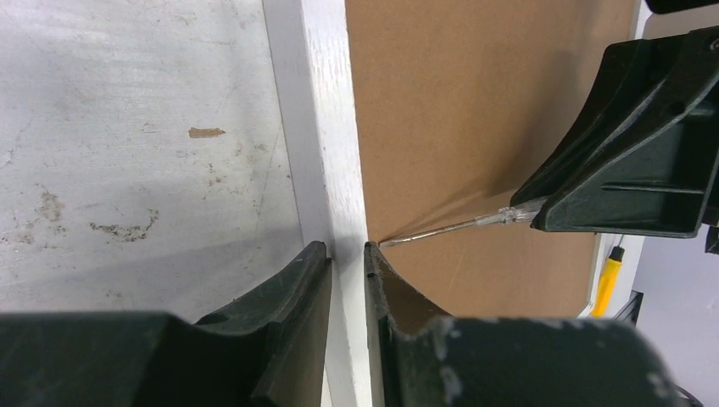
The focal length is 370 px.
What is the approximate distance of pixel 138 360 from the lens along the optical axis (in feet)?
0.10

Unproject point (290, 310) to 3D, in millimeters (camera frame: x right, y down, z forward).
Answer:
(-15, 22, 80)

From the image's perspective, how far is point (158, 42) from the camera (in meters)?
0.12

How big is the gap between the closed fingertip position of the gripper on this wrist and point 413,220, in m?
0.06

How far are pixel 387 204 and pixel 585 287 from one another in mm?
333

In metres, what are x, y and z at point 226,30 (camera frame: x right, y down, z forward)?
(-0.045, -0.062, 0.127)

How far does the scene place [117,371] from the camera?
1.20 inches

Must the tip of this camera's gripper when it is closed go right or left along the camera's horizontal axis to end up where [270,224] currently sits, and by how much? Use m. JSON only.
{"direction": "left", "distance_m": 0.032}

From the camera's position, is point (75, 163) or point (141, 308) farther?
point (141, 308)

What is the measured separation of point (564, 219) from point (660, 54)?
11.2cm

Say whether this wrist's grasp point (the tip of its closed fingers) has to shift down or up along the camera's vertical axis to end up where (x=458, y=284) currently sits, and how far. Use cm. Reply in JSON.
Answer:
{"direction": "down", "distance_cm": 3.2}

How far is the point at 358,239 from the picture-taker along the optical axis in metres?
0.15

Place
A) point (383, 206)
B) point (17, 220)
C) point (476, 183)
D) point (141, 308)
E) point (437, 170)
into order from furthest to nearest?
1. point (476, 183)
2. point (437, 170)
3. point (383, 206)
4. point (141, 308)
5. point (17, 220)

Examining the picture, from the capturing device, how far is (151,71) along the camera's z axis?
0.12 meters

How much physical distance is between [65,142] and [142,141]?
20 millimetres

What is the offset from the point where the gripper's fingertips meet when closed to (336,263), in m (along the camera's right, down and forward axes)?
(-0.004, 0.006, 0.002)

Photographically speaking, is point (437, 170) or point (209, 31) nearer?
point (209, 31)

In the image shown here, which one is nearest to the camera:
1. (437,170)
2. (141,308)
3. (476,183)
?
(141,308)

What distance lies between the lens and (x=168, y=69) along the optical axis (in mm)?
118

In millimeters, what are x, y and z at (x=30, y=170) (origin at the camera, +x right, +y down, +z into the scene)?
(-92, -11, 102)

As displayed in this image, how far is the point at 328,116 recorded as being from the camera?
0.436 ft

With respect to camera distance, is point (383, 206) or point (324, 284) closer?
point (324, 284)

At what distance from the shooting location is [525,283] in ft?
0.97

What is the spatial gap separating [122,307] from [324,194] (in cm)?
8.1

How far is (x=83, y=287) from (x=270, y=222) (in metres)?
0.07

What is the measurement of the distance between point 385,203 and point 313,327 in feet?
0.29

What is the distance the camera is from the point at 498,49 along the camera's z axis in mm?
213
